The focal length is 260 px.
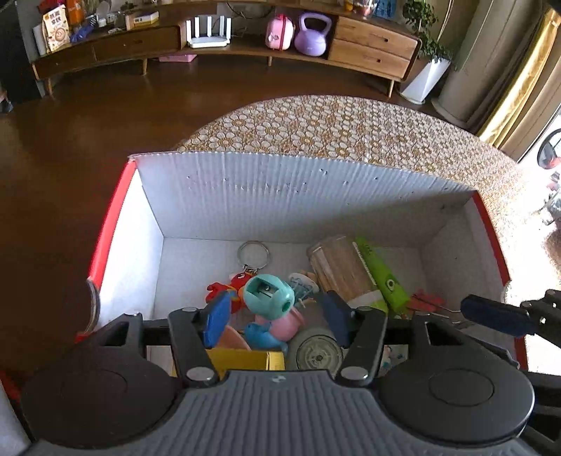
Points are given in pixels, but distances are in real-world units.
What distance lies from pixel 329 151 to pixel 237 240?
0.181 meters

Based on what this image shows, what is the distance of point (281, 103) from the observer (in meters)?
0.383

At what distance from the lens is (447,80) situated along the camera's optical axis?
4.412 ft

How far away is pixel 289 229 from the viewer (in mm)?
233

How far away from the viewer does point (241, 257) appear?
241 mm

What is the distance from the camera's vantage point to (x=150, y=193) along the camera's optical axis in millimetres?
184

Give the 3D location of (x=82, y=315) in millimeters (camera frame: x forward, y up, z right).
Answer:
(684, -282, -665)

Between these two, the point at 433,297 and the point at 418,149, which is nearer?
the point at 433,297

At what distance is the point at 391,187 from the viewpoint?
0.613ft

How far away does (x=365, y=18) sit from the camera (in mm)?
1061

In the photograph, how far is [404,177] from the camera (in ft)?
0.584

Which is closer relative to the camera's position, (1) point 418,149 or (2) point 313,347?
(2) point 313,347

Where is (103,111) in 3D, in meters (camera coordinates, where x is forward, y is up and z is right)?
(1.126, 0.691, -0.980)

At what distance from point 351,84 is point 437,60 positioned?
616 millimetres

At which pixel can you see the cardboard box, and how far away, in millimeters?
[281,196], 196 millimeters

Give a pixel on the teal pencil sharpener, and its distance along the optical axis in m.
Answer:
[268, 296], 0.174 m

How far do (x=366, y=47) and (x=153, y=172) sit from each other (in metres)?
1.549

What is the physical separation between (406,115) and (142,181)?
1.564 feet
